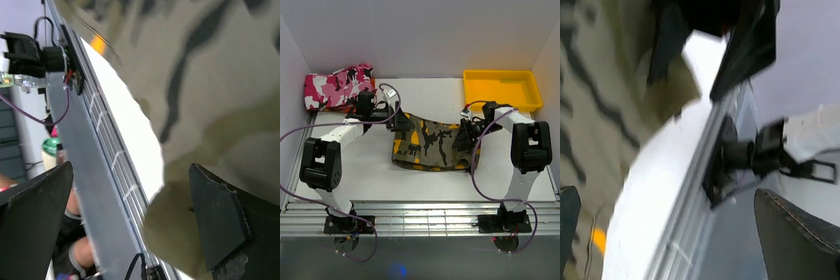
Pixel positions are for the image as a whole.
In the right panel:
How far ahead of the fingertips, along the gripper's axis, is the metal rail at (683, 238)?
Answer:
roughly 143 mm
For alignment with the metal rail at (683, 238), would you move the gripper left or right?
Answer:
right
